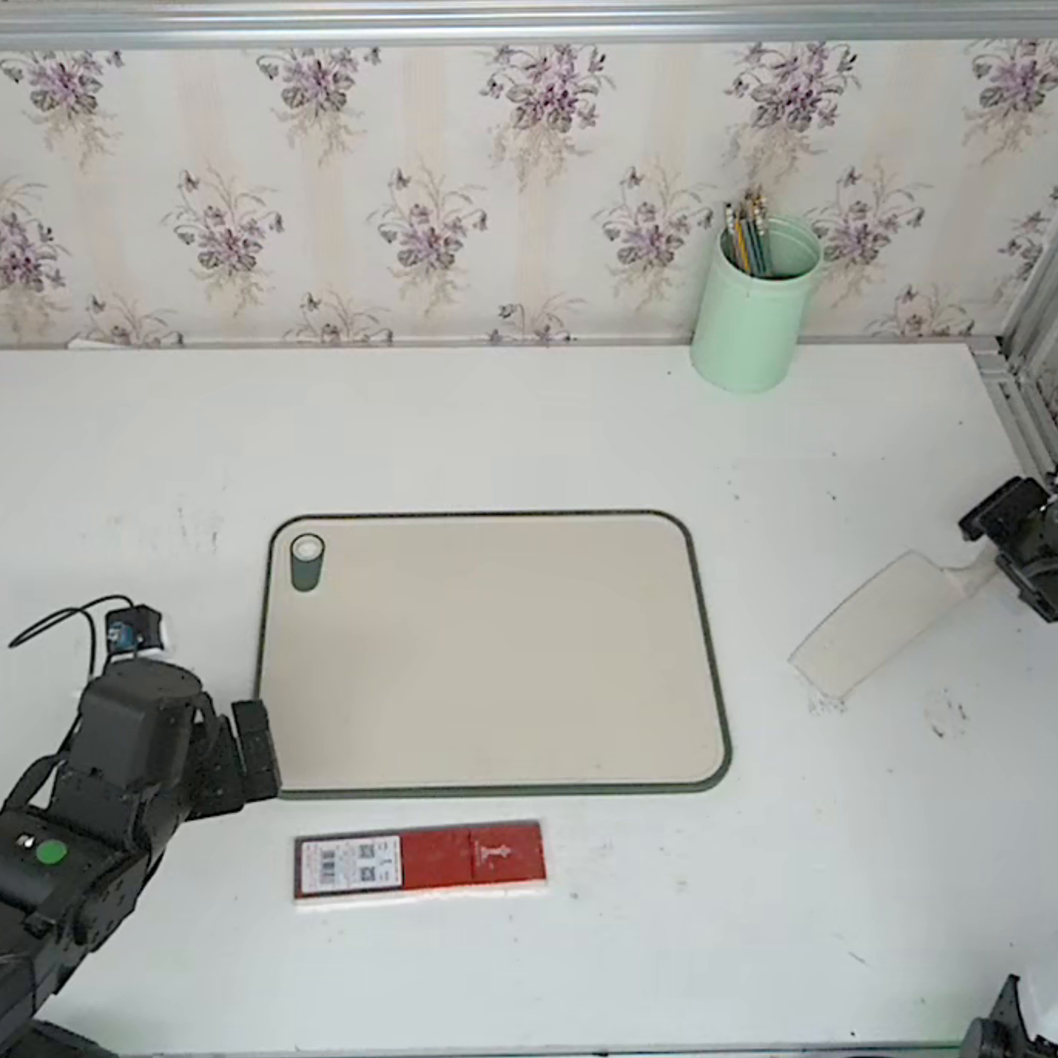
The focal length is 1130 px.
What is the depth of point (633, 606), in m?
1.010
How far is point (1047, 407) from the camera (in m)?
1.245
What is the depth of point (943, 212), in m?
1.159
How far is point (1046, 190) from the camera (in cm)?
113.6
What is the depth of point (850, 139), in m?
1.096
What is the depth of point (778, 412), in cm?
120.6
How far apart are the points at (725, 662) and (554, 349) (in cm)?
42.2
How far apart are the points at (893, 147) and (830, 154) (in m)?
0.060
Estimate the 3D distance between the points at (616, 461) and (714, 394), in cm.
13.4
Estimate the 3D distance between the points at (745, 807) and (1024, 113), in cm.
70.3
